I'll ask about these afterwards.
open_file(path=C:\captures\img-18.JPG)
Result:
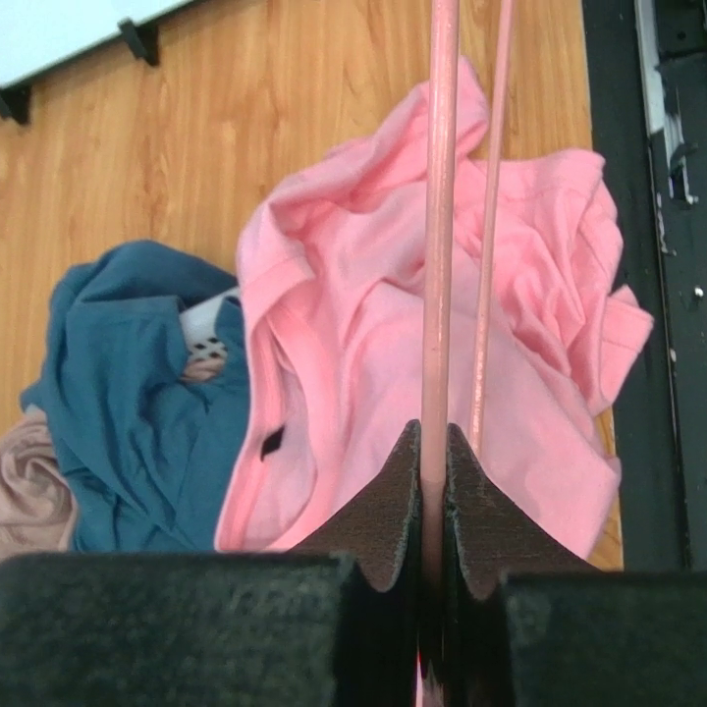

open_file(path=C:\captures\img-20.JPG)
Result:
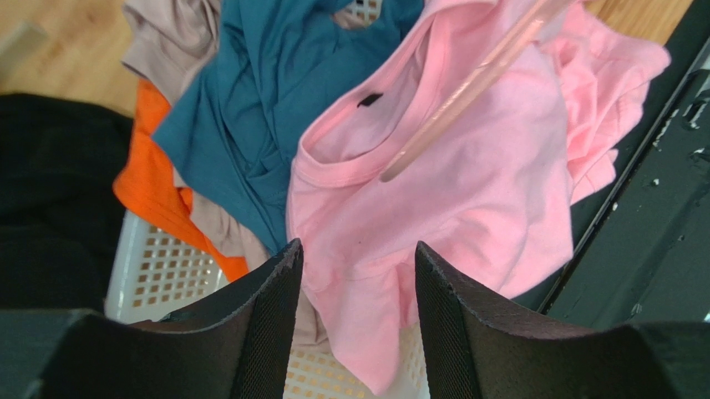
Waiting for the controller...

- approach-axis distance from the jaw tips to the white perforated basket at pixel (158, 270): 7.0 centimeters
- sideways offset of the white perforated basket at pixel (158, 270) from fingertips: 17.4 centimeters to the left
